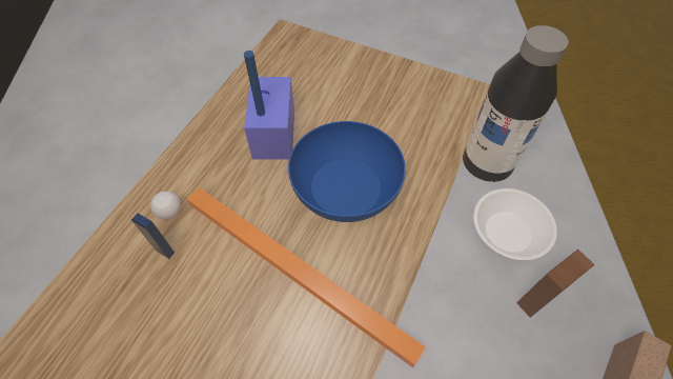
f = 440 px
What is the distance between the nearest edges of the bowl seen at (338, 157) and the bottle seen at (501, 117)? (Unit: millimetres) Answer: 70
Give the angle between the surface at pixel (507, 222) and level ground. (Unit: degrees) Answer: 0
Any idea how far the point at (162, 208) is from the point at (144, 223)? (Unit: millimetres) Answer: 50
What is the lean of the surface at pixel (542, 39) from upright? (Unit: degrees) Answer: 90
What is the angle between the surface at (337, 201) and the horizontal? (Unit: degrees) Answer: 0
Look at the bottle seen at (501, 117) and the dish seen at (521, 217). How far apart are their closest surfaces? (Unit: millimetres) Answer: 20
